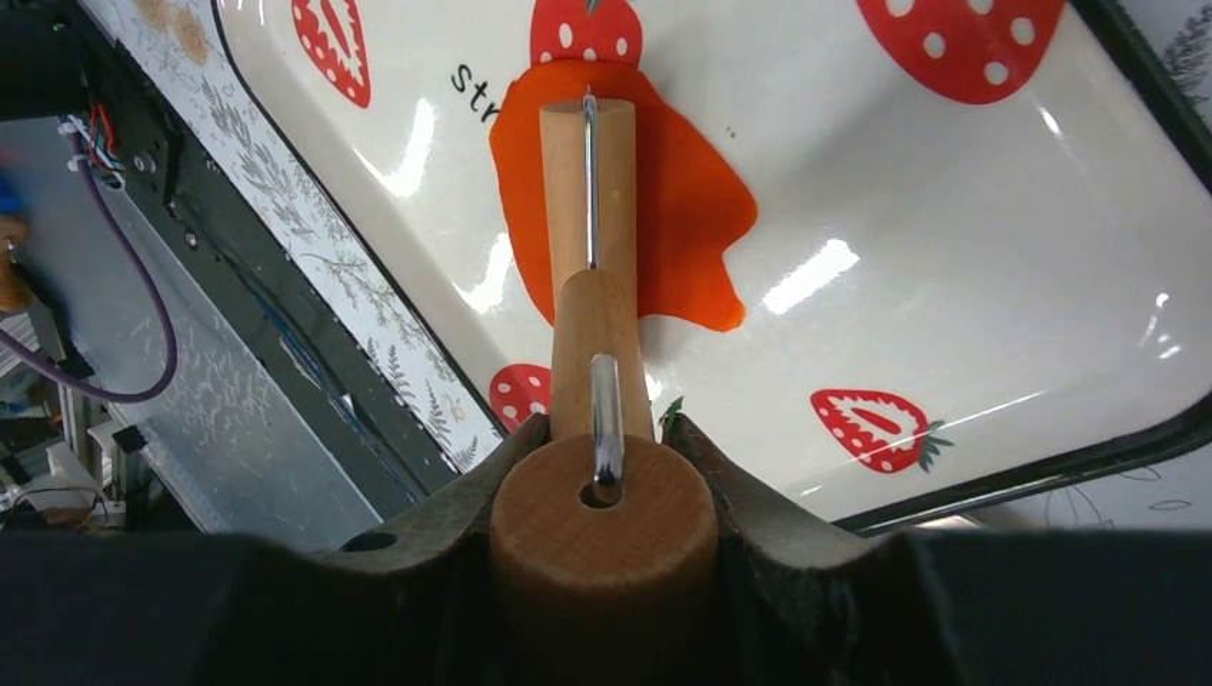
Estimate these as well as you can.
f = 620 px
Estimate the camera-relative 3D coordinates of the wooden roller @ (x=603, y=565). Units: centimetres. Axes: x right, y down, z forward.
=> (-0.1, 2.6, 7.6)
